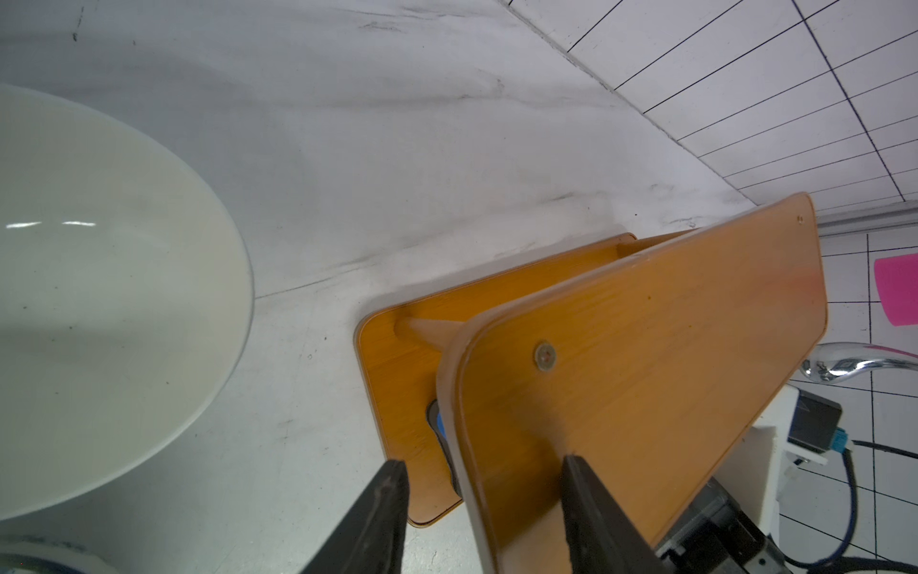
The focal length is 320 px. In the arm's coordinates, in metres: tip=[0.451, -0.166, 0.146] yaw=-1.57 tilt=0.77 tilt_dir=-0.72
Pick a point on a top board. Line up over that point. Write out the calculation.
Top board: pixel (645, 373)
Where the gripper would land: (475, 471)
Error right in the picture ≈ 0.057 m
Error up in the picture ≈ 0.024 m
Picture right, in the arm's axes = (cos(yaw), sin(yaw)) = (cos(-1.57), sin(-1.57)) = (0.001, -1.000)
Picture up, in the arm's axes = (-sin(yaw), cos(yaw)) = (1.000, 0.001)
Move = error right · picture right + error up · picture up = 0.057 · (0.001, -1.000) + 0.024 · (1.000, 0.001) = (0.024, -0.057) m
Target = tip + move = (0.451, -0.166) + (0.024, -0.057) = (0.475, -0.223) m
Length of the move = √(0.024² + (-0.057)²) = 0.062 m
Lined up before the move (within 0.02 m)? 0.062 ≥ 0.02, so no
